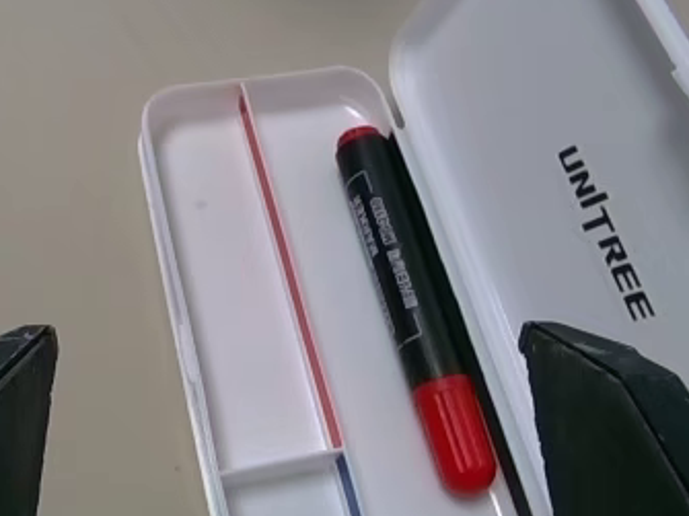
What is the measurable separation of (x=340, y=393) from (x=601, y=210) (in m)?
0.086

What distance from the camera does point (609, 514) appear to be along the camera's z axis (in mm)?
96

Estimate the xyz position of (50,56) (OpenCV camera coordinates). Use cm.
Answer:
(-10.6, -7.3, 28.4)

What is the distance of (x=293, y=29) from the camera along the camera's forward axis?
30.9 centimetres

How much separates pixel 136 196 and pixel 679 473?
0.687ft

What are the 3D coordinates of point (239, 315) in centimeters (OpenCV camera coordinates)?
(-3.2, 1.8, 24.5)

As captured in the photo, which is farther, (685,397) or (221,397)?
(221,397)

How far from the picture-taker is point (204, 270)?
251 mm

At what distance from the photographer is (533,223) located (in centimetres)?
24.0

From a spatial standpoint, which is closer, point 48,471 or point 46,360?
point 46,360

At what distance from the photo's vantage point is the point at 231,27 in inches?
11.99

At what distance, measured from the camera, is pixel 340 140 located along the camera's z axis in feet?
0.892

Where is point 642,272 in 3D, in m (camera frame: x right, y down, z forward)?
(0.073, 0.004, 0.212)

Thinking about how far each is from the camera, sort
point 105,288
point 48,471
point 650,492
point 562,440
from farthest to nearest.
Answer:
point 105,288
point 48,471
point 562,440
point 650,492

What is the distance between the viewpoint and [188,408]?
229mm

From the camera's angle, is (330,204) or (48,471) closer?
(48,471)

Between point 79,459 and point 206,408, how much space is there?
0.127ft

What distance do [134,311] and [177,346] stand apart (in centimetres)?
1.8

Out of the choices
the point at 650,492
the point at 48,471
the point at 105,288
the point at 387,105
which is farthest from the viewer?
the point at 387,105

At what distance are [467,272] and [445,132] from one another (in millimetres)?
48

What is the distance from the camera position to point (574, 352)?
0.348 feet

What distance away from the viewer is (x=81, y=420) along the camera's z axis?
0.223 m

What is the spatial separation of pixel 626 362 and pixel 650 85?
131mm
